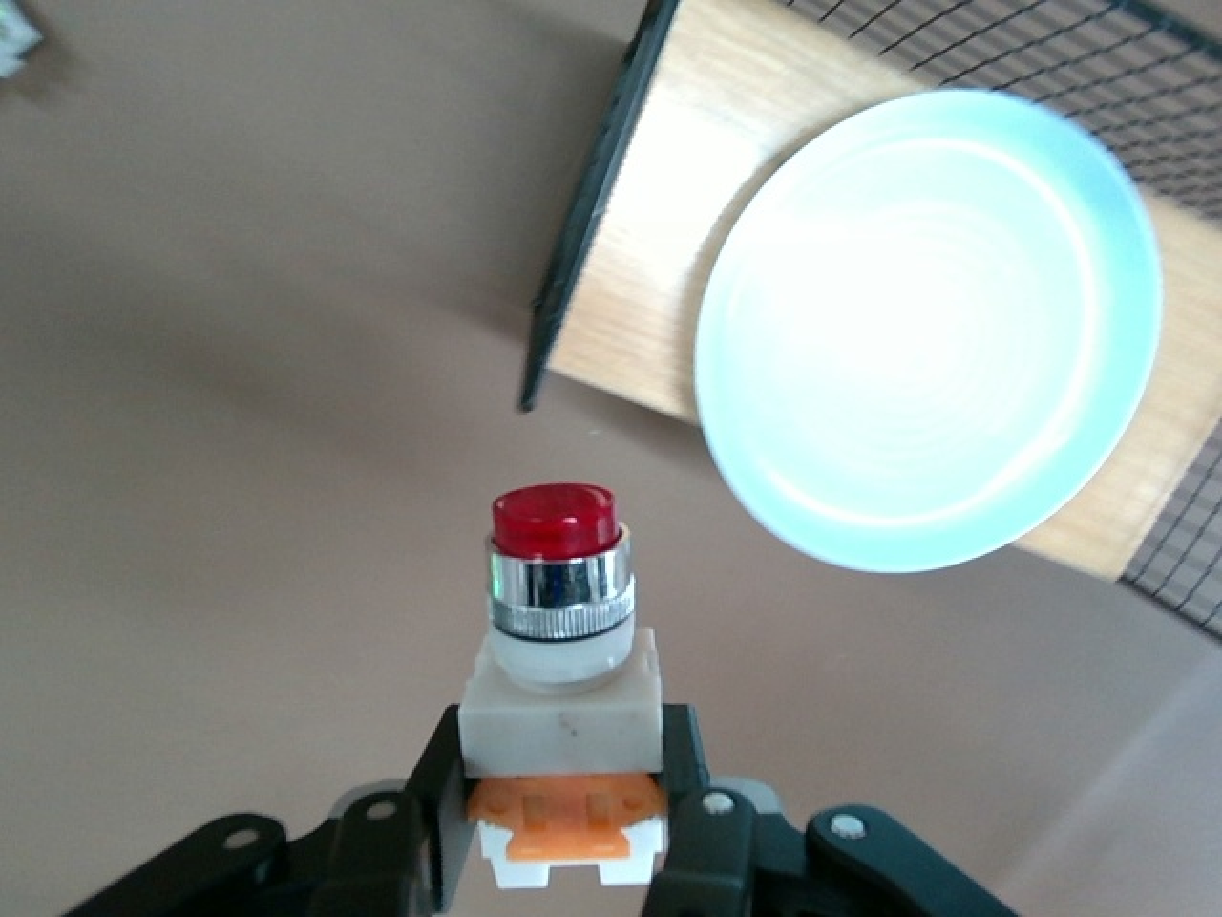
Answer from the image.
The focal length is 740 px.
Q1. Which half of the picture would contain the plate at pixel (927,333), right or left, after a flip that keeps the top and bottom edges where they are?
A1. left

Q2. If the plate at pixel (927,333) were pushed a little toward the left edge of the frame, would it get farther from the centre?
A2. no

